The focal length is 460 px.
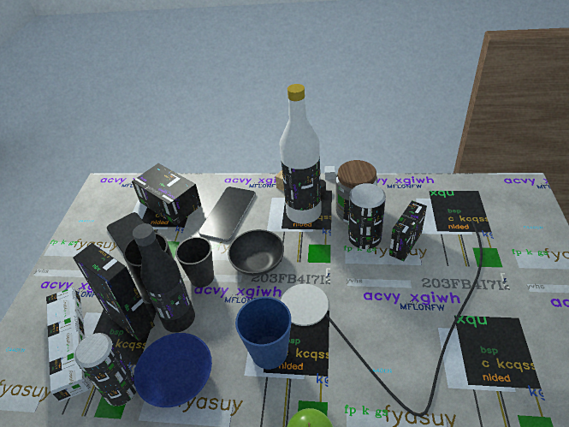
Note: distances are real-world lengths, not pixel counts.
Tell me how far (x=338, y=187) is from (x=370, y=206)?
0.109 metres

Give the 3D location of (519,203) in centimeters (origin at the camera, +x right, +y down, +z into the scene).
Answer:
(49.1, -2.2, 98.0)

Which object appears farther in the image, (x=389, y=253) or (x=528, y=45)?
(x=528, y=45)

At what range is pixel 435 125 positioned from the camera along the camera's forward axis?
2.564 m

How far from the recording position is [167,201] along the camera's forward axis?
38.04 inches

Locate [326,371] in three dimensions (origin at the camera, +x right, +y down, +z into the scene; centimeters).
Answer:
(6.7, 25.2, 75.1)

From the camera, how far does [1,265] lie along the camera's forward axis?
2065mm

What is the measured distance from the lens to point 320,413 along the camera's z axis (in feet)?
2.147

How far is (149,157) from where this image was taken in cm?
255.2

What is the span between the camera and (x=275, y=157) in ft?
8.095

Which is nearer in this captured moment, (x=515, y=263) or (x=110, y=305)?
(x=110, y=305)

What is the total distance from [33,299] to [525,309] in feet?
2.952

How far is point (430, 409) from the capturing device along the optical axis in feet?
2.296

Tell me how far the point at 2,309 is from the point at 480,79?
2.004 m

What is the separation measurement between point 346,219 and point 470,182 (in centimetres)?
30.2

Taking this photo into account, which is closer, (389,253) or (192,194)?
(389,253)

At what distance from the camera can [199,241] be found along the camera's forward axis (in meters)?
0.870

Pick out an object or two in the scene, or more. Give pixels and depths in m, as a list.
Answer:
- box (407, 230): 0.846 m
- can (366, 216): 0.851 m
- phone (227, 214): 1.009 m
